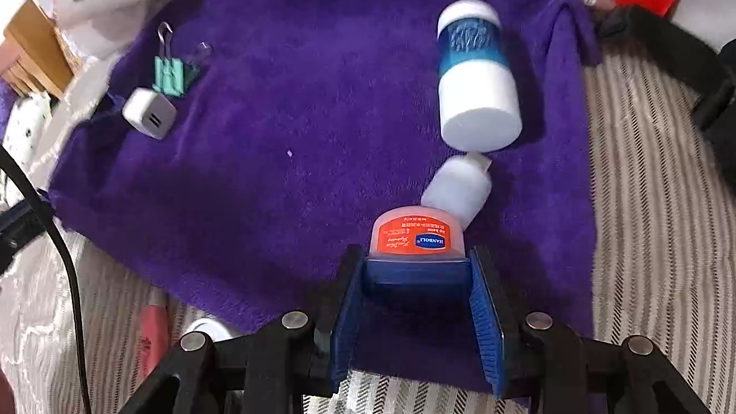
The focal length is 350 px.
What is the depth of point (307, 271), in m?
0.141
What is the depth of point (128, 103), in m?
0.194
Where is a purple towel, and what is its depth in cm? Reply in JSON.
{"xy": [310, 123], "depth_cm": 18.1}
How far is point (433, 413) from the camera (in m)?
0.113
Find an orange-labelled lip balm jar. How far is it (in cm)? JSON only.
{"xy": [417, 241], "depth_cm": 11.4}
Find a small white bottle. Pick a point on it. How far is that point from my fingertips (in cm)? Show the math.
Where the fingertips would meet: pixel (419, 264), depth: about 12.9 cm
Small white bottle: pixel (458, 191), depth: about 13.1 cm
Forward = object depth - fingertip depth = 13.1 - 12.9 = 0.2 cm
Right of the fingertips: about 1.5 cm
Down from the fingertips: about -2.8 cm
Distance = sqrt(forward^2 + right^2 + down^2) = sqrt(0.2^2 + 1.5^2 + (-2.8)^2) = 3.2 cm
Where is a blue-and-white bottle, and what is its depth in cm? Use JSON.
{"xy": [477, 84], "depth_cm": 13.9}
